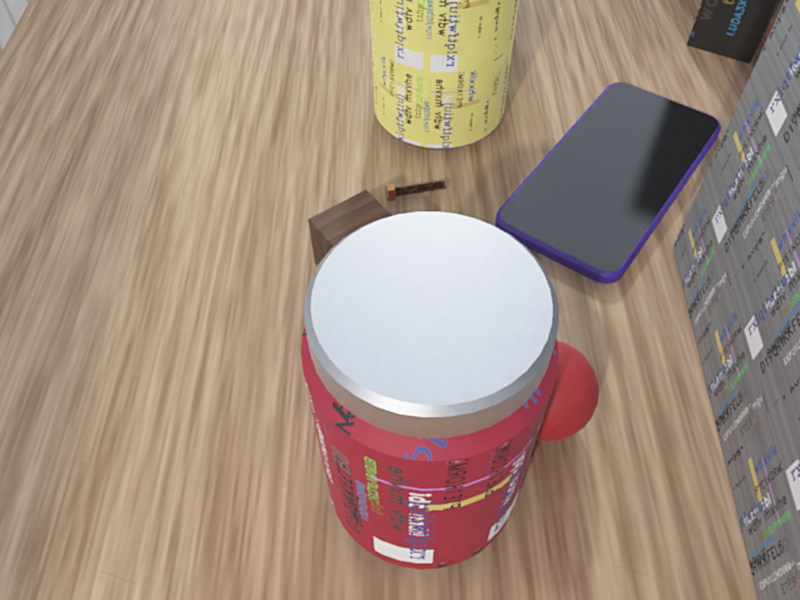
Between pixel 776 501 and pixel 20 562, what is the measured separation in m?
0.267

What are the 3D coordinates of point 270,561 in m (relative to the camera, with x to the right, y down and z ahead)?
(-0.047, 0.095, 0.259)

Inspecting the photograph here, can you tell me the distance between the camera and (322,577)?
25.6 cm

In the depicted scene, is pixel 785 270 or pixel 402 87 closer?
pixel 785 270

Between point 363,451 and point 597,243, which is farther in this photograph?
point 597,243

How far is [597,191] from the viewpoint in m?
0.362

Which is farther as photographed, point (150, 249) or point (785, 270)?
point (150, 249)

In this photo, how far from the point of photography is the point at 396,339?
0.582 ft

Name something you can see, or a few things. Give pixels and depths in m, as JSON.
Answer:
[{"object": "jar", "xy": [428, 381], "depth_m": 0.170}, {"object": "bolt", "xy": [412, 189], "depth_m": 0.368}]

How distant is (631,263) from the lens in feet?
1.121

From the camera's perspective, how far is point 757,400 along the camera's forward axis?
0.255 m

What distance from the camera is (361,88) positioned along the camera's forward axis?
1.402ft

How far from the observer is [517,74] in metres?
0.435

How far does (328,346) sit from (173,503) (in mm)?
136

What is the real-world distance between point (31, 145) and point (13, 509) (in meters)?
0.217

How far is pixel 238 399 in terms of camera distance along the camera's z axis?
0.984 feet

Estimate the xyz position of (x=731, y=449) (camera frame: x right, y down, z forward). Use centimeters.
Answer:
(12.8, 5.8, 27.5)

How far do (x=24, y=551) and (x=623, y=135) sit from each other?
0.341 m
